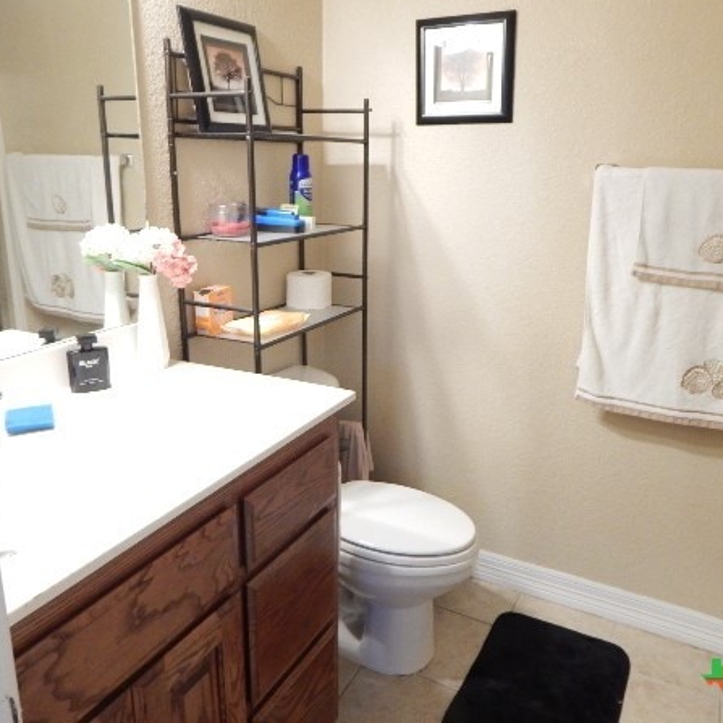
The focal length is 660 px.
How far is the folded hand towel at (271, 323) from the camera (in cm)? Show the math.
Edge pixels: (223, 330), (309, 315)
Physical size: about 24.0 cm
Size in pixels = sqrt((309 - 223)^2 + (330 - 315)^2) = 87 px
Distance = focal length * physical size / size in pixels = 660 * 24.0 / 87 = 182.1 cm
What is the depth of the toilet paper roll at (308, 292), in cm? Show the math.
Edge pixels: (285, 290), (332, 290)
Physical size: about 14.5 cm
Size in pixels = 332 - 285 = 47 px
Distance = focal length * physical size / size in pixels = 660 * 14.5 / 47 = 203.6 cm
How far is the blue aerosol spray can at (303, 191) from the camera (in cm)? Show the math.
Edge pixels: (301, 152), (305, 230)
Physical size: about 22.8 cm
Size in pixels = sqrt((305 - 301)^2 + (230 - 152)^2) = 78 px
Distance = focal length * physical size / size in pixels = 660 * 22.8 / 78 = 192.9 cm
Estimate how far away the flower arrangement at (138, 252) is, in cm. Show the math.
Edge pixels: (81, 239), (197, 266)
Physical size: about 27.8 cm
Size in pixels = sqrt((197 - 81)^2 + (266 - 239)^2) = 119 px
Distance = focal length * physical size / size in pixels = 660 * 27.8 / 119 = 154.2 cm
